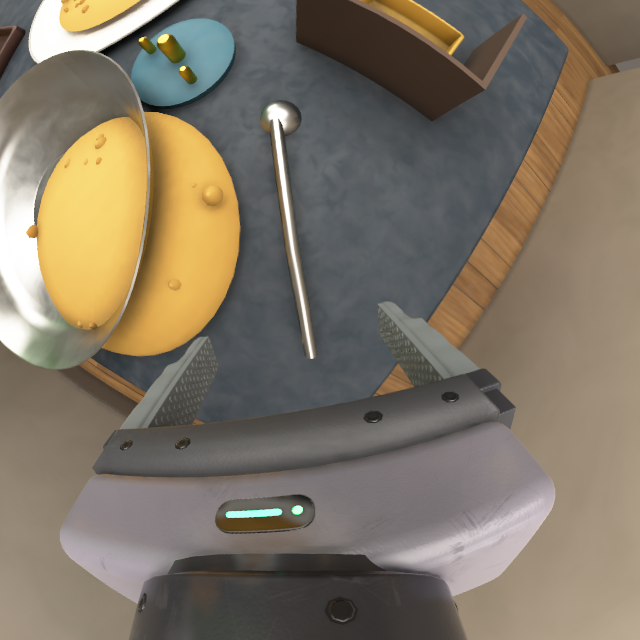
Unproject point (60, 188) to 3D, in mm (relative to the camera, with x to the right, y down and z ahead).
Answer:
(-375, -190, 264)

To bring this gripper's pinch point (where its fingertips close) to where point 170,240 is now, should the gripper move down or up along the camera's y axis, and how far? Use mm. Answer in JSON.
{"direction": "up", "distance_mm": 109}

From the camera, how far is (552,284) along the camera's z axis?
93.0 centimetres

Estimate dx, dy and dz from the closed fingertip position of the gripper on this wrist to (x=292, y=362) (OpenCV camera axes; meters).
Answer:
(-0.028, 0.057, 0.274)

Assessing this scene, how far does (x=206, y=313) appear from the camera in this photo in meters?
0.386

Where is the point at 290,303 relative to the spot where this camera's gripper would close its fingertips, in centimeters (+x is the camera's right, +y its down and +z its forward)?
(-2.7, -3.5, 24.0)

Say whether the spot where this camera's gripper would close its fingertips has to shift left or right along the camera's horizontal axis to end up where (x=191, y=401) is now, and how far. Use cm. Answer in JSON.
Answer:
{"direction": "left", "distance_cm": 5.0}

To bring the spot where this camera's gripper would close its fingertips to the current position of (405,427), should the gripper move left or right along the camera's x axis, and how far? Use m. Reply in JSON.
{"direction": "right", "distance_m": 0.036}

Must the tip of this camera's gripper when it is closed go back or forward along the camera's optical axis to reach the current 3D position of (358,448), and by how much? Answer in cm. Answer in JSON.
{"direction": "back", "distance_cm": 12.7}

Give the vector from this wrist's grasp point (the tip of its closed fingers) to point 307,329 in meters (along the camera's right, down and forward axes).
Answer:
(-0.002, 0.003, 0.230)

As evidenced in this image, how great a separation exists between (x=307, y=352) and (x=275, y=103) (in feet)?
1.202

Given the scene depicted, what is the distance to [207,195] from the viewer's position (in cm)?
29.7

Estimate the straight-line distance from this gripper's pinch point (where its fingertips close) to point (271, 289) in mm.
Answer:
244

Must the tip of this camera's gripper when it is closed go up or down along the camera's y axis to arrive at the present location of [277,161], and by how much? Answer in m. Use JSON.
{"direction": "up", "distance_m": 0.218}

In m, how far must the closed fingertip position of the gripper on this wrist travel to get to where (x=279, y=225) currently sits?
0.249

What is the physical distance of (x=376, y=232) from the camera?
39.8cm

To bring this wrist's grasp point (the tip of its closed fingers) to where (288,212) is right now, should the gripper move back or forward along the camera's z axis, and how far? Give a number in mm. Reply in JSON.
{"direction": "forward", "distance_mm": 173}

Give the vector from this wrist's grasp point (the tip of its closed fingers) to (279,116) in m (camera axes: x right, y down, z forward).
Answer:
(-0.038, -0.282, 0.130)
